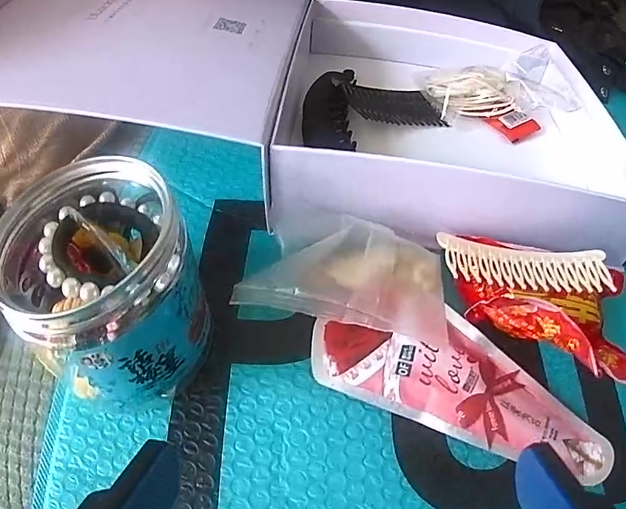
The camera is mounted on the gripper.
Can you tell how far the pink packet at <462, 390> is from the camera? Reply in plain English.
18.4 cm.
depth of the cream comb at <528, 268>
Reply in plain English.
About 20.4 cm.
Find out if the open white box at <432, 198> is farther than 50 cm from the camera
No.
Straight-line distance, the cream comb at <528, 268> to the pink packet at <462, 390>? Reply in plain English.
7.0 cm or so.
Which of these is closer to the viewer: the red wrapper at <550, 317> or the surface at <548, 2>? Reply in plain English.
The red wrapper at <550, 317> is the nearer one.
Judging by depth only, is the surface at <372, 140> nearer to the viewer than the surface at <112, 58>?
No.
